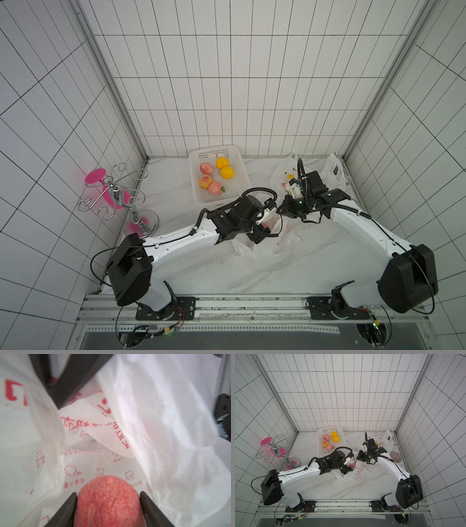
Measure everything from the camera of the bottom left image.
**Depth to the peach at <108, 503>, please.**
7.1 cm.

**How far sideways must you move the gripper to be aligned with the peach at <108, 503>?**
0.2 cm right.

